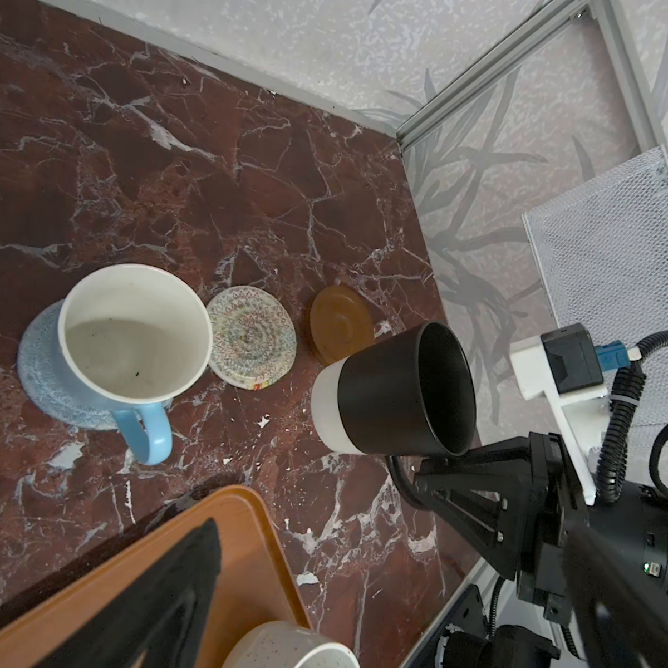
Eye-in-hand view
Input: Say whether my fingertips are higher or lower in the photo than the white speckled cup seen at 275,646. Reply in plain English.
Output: In the photo, the fingertips appear higher than the white speckled cup seen at 275,646.
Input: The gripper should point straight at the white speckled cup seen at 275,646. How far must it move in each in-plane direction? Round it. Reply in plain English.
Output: You point straight at the white speckled cup seen at 275,646 after moving 0.09 metres left and 0.24 metres down.
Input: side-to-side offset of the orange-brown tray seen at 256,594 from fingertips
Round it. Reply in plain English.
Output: Relative to the jaws, the side-to-side position of the orange-brown tray seen at 256,594 is 0.12 metres left.
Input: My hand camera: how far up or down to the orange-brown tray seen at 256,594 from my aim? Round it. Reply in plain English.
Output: In the gripper's frame, the orange-brown tray seen at 256,594 sits relative to its pointing line, up or down, at 0.27 metres down.
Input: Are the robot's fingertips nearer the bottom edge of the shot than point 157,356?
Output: Yes.
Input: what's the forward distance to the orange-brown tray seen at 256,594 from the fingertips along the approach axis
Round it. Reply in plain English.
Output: In the pointing direction, the distance still to close between the jaws and the orange-brown tray seen at 256,594 is 0.15 metres.
